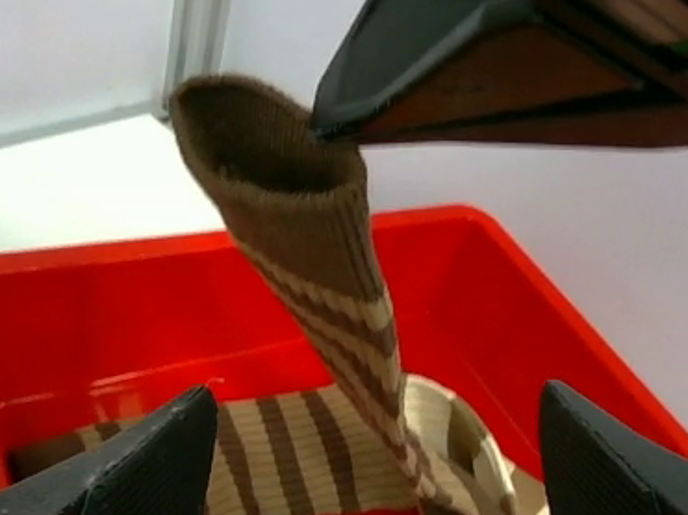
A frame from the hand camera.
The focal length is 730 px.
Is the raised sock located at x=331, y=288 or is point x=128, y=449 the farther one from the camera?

The raised sock located at x=331, y=288.

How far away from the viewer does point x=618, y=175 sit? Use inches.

About 16.0 inches.

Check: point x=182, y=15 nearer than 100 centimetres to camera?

Yes.

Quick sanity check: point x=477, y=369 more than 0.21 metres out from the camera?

Yes.

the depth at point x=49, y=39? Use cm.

About 50.7 centimetres.

